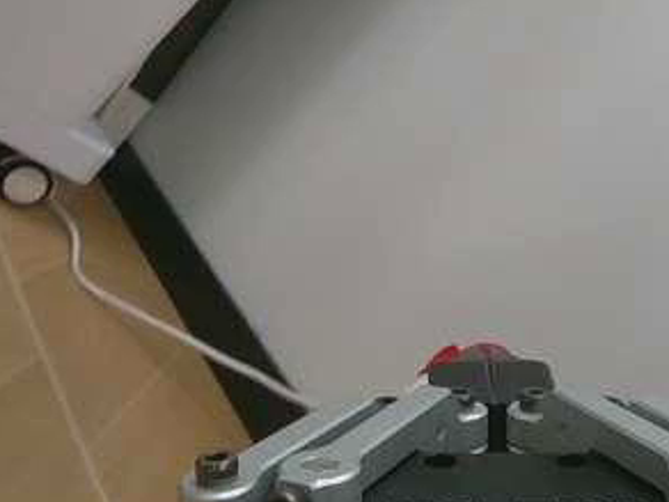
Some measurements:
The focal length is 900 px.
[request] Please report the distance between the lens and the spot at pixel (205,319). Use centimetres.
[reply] Approximately 97.8 centimetres.
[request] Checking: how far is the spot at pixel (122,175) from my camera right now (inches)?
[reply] I'd say 46.2 inches.
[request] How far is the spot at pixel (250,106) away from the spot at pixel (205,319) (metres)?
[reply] Roughly 0.270 metres.
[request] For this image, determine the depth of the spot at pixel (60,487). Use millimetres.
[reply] Roughly 613 millimetres.
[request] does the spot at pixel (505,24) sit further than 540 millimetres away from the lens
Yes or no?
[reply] yes
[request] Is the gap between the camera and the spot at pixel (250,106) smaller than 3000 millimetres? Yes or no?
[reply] yes
